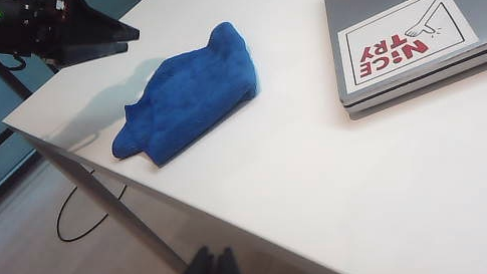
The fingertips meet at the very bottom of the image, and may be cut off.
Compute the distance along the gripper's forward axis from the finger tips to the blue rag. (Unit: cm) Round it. About 36 cm
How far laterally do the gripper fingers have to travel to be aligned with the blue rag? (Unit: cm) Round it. Left 7 cm
